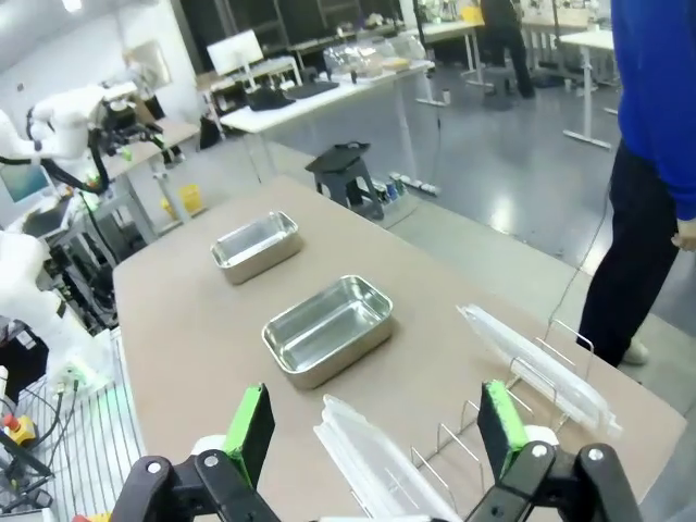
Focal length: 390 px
Input: Tell me the distance from the viewpoint to point <78, 72>. Give it in m. Digits only.
Output: 3.78
Input: distance from camera to point <158, 216> in m? Digits only.
Output: 3.20
Input: please estimate depth for point <129, 33>
Give it in m. Digits only.
Output: 3.97
